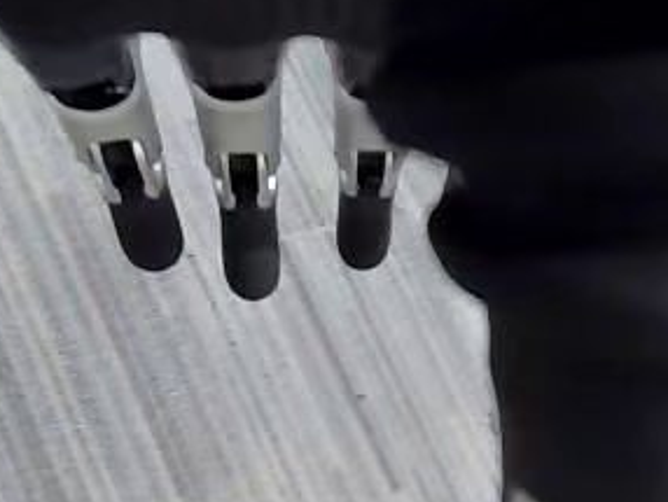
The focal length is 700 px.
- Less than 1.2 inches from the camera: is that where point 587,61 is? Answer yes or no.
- No
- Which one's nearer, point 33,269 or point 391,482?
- Point 33,269
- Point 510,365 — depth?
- Approx. 2.5 inches
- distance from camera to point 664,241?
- Approx. 2.1 inches
